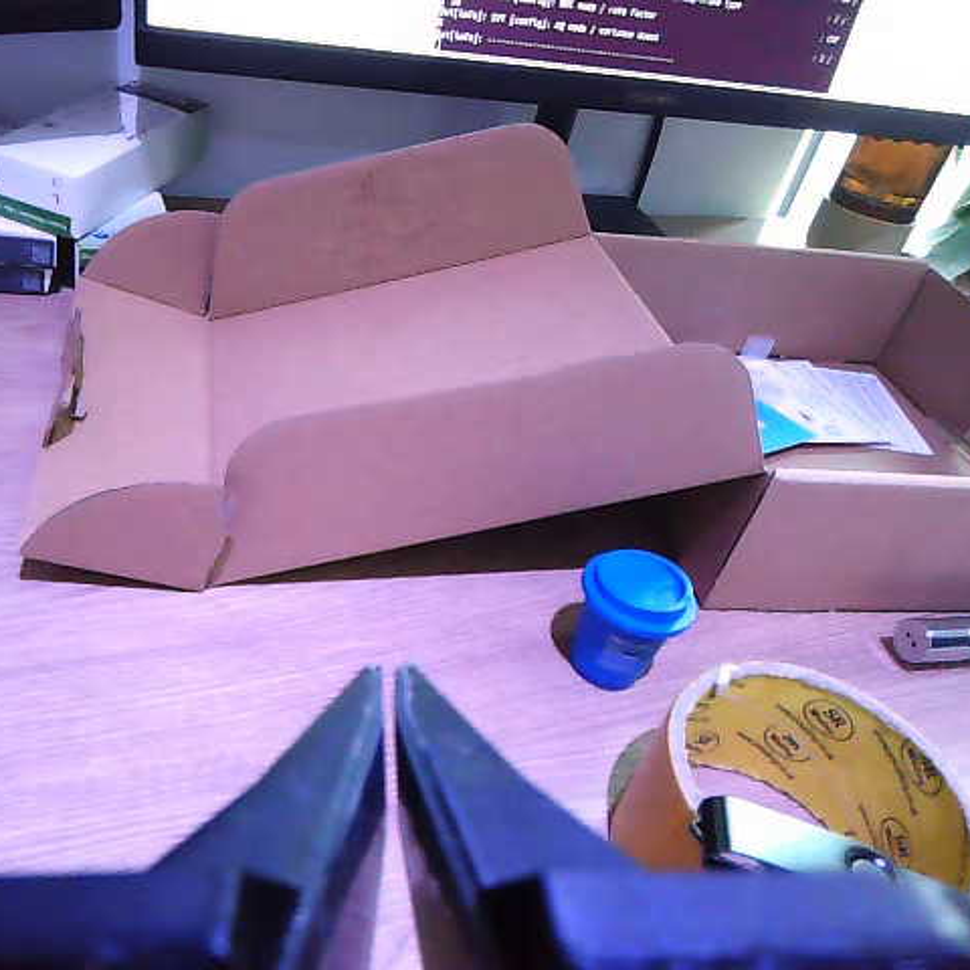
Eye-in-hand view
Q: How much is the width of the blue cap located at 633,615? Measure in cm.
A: Probably around 3.7 cm.
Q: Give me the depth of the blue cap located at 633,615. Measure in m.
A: 0.295 m from the camera.
